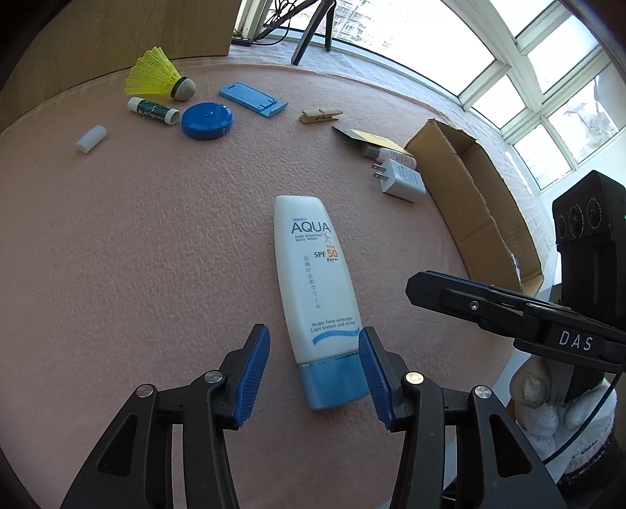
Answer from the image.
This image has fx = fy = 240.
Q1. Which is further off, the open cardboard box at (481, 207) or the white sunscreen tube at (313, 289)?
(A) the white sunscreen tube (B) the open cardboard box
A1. (B)

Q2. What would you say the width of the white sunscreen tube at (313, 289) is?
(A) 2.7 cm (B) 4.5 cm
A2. (B)

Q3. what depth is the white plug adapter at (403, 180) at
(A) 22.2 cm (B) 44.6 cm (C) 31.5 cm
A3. (A)

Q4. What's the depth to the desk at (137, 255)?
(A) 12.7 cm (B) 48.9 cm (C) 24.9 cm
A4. (A)

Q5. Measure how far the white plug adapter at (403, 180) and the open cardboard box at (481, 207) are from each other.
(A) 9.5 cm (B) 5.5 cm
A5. (A)

